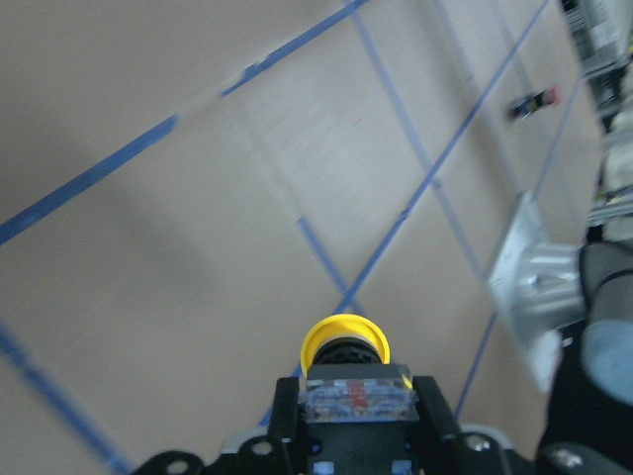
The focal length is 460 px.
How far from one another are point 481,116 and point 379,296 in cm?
42.8

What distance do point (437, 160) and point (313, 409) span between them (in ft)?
1.907

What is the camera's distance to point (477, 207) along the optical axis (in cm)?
73.1

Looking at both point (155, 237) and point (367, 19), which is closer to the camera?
point (155, 237)

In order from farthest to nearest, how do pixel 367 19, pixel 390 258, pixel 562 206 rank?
pixel 562 206
pixel 367 19
pixel 390 258

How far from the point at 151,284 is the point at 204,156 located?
0.393 feet

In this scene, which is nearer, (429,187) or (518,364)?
(429,187)

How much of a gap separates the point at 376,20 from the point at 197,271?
0.426 m

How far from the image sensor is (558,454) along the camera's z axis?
4.12 inches

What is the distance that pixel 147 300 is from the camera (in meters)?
0.347

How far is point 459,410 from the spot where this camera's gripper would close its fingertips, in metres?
0.499

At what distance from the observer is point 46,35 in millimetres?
323

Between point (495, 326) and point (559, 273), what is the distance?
5.43 inches

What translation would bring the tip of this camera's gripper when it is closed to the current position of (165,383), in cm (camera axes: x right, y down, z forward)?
(-12.9, 5.2, 18.8)

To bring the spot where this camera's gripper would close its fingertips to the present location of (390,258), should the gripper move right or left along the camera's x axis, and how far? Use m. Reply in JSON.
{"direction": "right", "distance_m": 0.073}

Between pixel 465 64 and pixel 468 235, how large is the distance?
0.970 feet

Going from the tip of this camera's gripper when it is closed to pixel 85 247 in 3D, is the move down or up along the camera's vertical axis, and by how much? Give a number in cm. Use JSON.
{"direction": "up", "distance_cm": 5.2}

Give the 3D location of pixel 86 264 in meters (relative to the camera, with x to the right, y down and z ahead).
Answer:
(-0.163, 0.018, 0.320)

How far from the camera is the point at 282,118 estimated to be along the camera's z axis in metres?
0.469

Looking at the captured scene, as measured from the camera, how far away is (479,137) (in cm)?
76.7

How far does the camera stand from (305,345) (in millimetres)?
200

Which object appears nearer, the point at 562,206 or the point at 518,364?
the point at 518,364

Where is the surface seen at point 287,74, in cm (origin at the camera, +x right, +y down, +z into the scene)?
(-3.4, -17.3, 48.3)

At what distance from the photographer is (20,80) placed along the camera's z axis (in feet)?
1.009

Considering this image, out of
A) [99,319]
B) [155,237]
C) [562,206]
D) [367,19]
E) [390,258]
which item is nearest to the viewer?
[99,319]

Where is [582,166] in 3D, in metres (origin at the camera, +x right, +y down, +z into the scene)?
(0.669, -0.185, 1.167)

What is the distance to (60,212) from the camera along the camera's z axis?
1.029 feet
